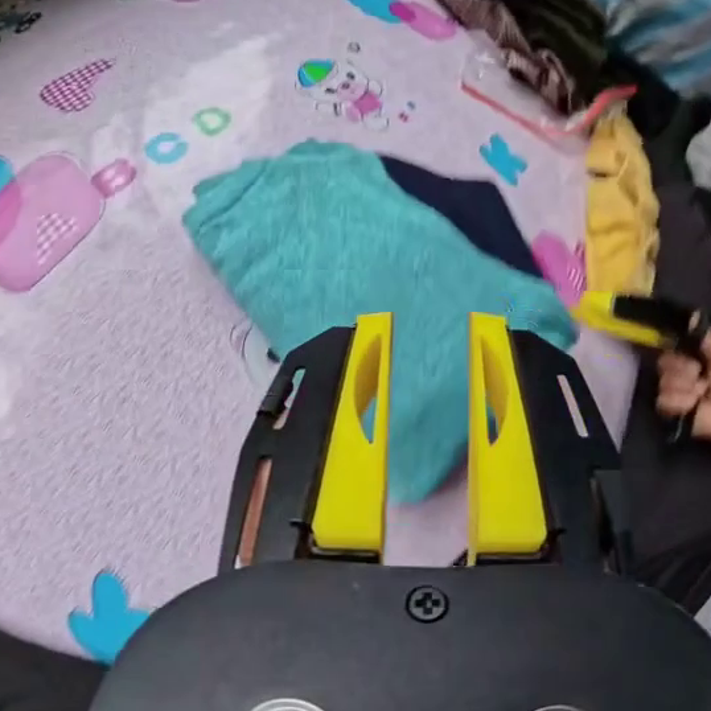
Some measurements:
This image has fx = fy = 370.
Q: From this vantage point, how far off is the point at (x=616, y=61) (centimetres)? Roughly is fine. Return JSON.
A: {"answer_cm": 64}
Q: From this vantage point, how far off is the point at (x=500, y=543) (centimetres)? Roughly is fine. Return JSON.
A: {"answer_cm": 6}
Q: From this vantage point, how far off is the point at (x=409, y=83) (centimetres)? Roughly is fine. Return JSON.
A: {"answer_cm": 49}
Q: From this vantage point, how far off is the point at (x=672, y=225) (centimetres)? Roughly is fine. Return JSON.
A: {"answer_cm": 47}
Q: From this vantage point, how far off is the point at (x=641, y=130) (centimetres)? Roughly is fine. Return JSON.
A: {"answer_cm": 65}
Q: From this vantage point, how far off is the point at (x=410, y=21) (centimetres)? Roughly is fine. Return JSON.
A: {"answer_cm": 54}
